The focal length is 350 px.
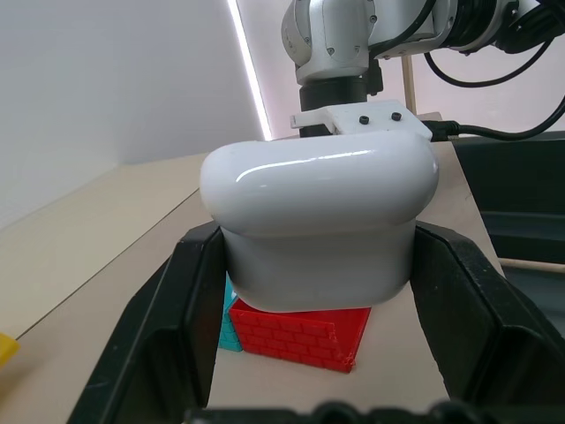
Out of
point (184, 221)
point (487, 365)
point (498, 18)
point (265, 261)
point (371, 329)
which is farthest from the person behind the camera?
point (184, 221)

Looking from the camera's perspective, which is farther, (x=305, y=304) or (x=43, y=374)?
(x=43, y=374)

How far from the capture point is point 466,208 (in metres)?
0.307

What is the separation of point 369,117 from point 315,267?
0.135 m

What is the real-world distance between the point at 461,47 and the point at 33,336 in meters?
0.435

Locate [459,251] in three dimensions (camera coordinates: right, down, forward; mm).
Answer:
(38, 8, 74)

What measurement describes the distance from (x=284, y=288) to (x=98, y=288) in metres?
0.312

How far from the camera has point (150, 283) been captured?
6.8 cm

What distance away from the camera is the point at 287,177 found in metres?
0.073

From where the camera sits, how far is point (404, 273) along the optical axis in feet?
0.292

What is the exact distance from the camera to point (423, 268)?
86mm

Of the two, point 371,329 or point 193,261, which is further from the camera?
point 371,329

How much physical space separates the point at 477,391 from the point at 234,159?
6.7 centimetres

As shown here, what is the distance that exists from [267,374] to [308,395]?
0.028 m

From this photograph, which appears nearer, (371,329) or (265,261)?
(265,261)

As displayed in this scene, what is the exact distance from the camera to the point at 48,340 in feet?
0.908

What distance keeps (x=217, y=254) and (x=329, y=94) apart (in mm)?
184

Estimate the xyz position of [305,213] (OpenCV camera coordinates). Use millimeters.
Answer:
(5, 0, 74)

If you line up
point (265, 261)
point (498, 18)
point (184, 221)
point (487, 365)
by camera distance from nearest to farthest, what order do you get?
point (487, 365), point (265, 261), point (498, 18), point (184, 221)

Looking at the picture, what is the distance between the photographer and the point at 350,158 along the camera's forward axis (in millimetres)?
72

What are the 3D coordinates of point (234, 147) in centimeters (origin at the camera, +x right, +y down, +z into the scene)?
(-1.1, -1.5, 7.9)

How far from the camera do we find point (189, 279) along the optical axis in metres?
0.069

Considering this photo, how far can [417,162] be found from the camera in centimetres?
7.1
